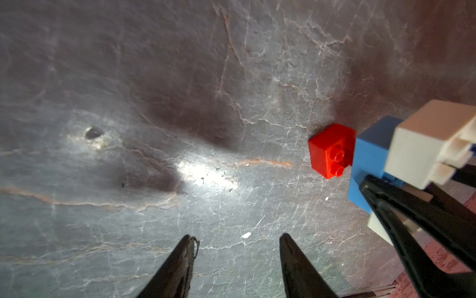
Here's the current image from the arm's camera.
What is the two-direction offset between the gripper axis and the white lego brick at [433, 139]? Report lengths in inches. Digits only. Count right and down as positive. 3.6, -2.2
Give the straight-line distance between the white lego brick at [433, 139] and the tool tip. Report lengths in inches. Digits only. 4.2
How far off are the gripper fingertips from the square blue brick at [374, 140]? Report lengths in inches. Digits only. 4.1
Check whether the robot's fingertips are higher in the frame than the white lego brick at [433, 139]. no
